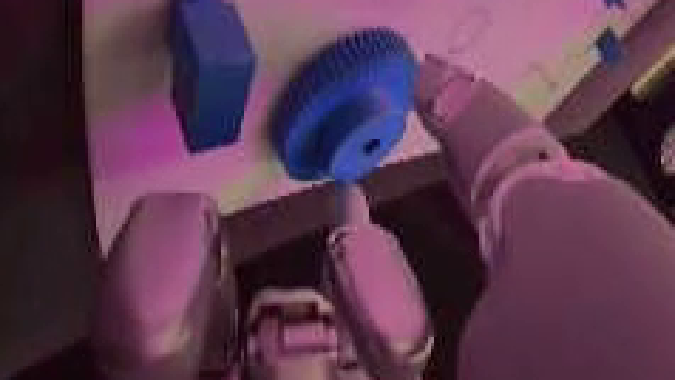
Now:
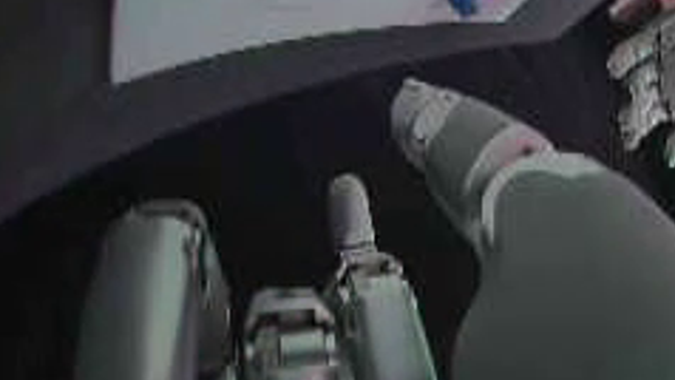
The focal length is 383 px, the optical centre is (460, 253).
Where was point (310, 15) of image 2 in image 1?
hidden
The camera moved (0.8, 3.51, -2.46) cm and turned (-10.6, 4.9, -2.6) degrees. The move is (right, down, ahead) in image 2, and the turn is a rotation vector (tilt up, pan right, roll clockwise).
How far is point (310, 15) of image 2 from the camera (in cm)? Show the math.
Match in image 1: hidden, so can't triangulate
Depth: about 18.3 cm
